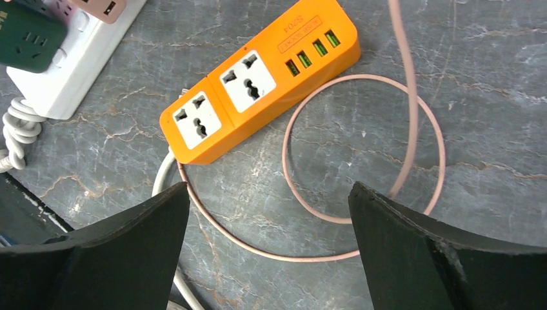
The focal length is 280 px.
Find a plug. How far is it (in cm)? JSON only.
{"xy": [33, 31], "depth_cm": 24.0}
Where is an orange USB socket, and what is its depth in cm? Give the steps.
Position in the image: (304, 48)
Endpoints: (168, 141), (348, 17)
Apparent size = √((348 − 168)² + (141 − 17)²) = 219 px
True size ≈ 15.6 cm
Distance from the camera = focal length × true size / apparent size = 280 × 15.6 / 219 = 19.9 cm
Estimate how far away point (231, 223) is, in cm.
23.5
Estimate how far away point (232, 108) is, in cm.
20.2
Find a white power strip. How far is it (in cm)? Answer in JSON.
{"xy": [53, 90], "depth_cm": 27.0}
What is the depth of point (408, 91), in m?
0.19
